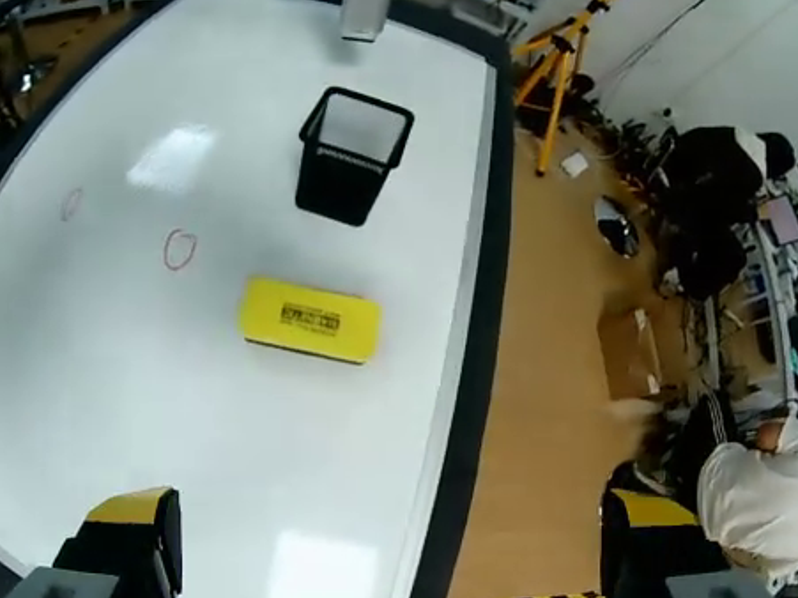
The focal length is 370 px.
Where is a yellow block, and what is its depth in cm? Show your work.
Location: (289, 317)
Opposite edges: (241, 306), (378, 335)
Size in the image = √((378 − 241)² + (335 − 306)²) = 140 px
Physical size ≈ 11.1 cm
Distance from the camera = focal length × physical size ÷ size in the image = 370 × 11.1 ÷ 140 = 29.3 cm
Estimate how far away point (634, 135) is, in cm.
197.4
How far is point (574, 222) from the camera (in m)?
1.589
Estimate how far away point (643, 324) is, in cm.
121.3
